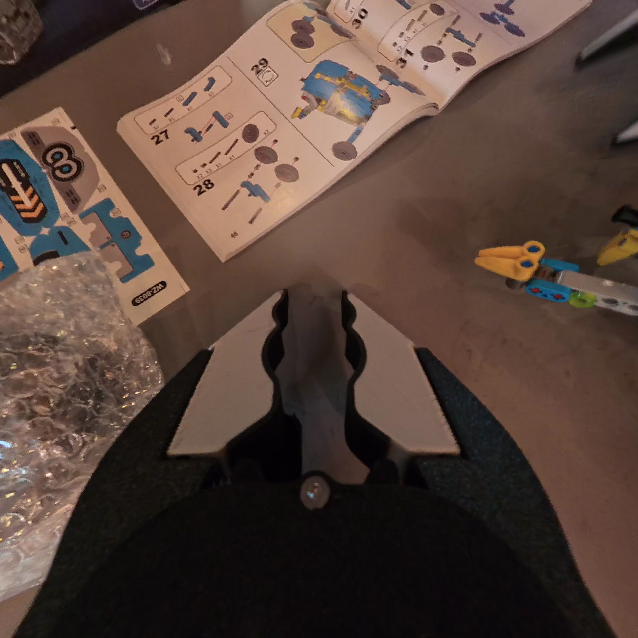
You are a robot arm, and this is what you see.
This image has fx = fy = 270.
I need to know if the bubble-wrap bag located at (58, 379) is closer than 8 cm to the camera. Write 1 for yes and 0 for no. 0
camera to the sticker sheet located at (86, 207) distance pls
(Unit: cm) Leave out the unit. 16.6
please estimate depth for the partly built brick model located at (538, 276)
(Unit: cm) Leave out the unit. 11.7
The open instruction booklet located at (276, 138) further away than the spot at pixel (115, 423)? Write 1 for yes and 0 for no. 1
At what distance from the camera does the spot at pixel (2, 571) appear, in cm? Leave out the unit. 9.1
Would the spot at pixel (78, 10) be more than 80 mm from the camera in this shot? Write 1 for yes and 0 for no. 1
